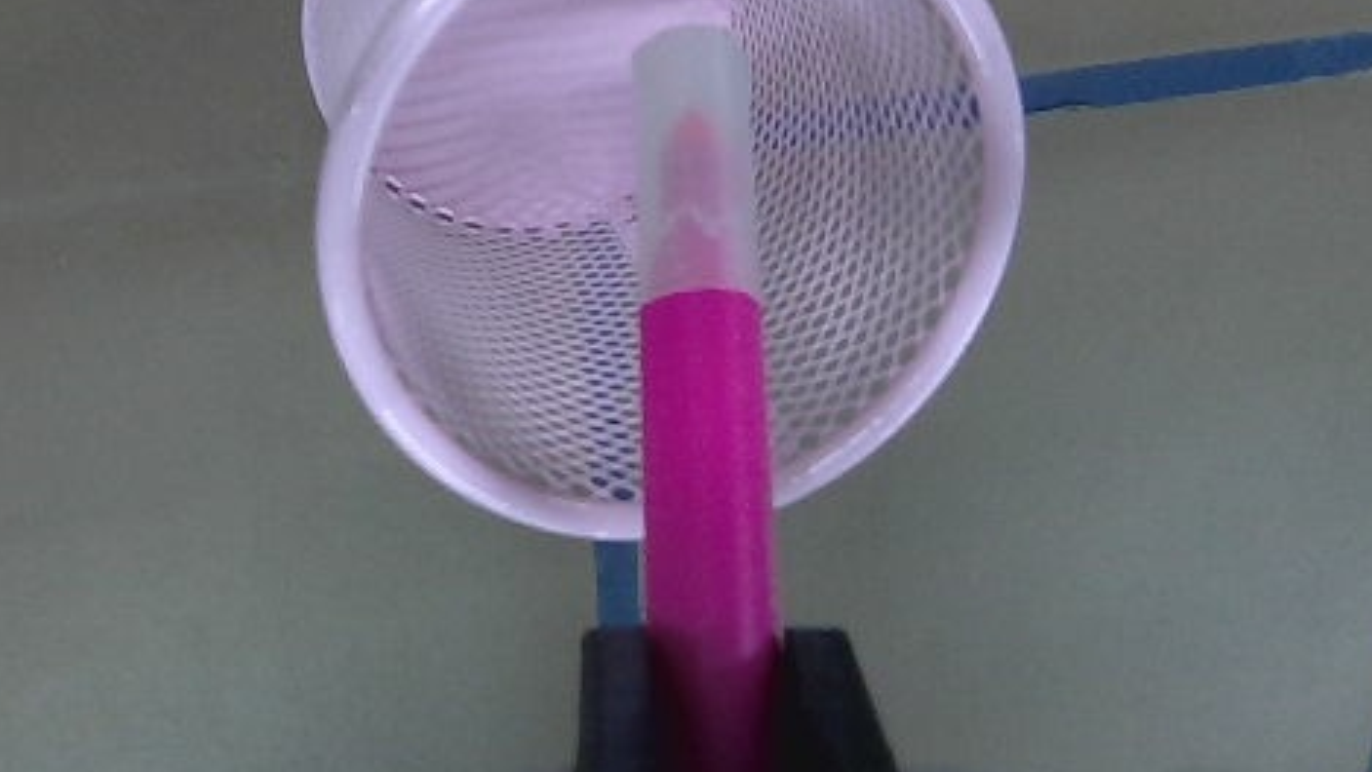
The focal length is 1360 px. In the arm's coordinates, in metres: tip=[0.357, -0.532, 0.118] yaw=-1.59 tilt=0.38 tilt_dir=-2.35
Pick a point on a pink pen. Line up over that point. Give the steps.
Pink pen: at (706, 396)
Spot straight below the gripper: (714, 712)
Error right in the picture ≈ 0.003 m
Error up in the picture ≈ 0.036 m
Picture right, in the arm's axes = (cos(yaw), sin(yaw)) = (cos(-1.59), sin(-1.59)) = (-0.019, -1.000)
Picture up, in the arm's axes = (-sin(yaw), cos(yaw)) = (1.000, -0.019)
Move = error right × picture right + error up × picture up = 0.003 × (-0.019, -1.000) + 0.036 × (1.000, -0.019) = (0.036, -0.004) m
New position = tip + move = (0.357, -0.532) + (0.036, -0.004) = (0.393, -0.536) m
Distance to move = √(0.036² + (-0.004)²) = 0.036 m
Lined up before the move (within 0.02 m)? 0.036 ≥ 0.02, so no
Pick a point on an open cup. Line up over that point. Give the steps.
Open cup: at (492, 252)
Spot straight below the gripper: (714, 712)
Error right in the picture ≈ -0.003 m
Error up in the picture ≈ 0.017 m
Picture right, in the arm's axes = (cos(yaw), sin(yaw)) = (cos(-1.59), sin(-1.59)) = (-0.019, -1.000)
Picture up, in the arm's axes = (-sin(yaw), cos(yaw)) = (1.000, -0.019)
Move = error right × picture right + error up × picture up = -0.003 × (-0.019, -1.000) + 0.017 × (1.000, -0.019) = (0.017, 0.003) m
New position = tip + move = (0.357, -0.532) + (0.017, 0.003) = (0.374, -0.529) m
Distance to move = √(0.017² + 0.003²) = 0.017 m
Lined up before the move (within 0.02 m)? 0.017 < 0.02, so yes
